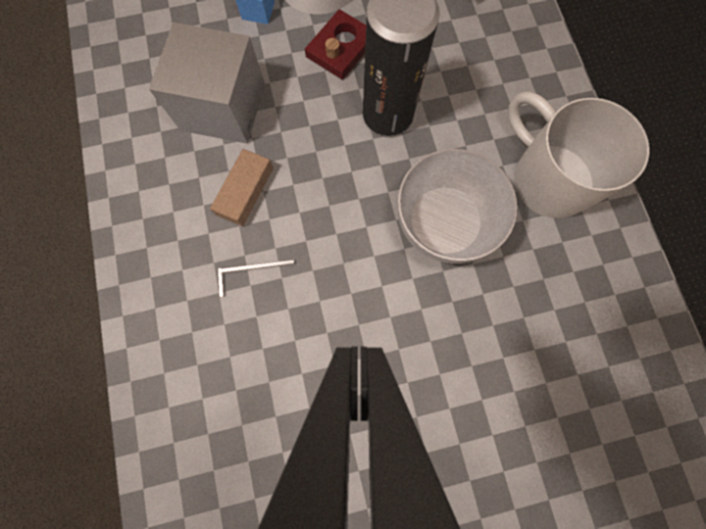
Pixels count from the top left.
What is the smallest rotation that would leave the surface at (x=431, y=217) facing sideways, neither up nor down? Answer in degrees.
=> 90
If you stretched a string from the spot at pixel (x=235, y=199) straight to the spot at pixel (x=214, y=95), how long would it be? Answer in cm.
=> 9.1
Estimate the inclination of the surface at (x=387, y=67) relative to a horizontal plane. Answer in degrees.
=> 90
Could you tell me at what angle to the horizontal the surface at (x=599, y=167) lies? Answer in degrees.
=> 86
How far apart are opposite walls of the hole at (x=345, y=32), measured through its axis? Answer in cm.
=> 2.5
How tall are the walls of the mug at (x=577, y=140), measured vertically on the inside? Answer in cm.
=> 7.3
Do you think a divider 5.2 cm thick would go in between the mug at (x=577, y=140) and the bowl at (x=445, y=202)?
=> no
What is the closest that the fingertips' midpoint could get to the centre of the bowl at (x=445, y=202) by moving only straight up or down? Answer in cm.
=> 15.6
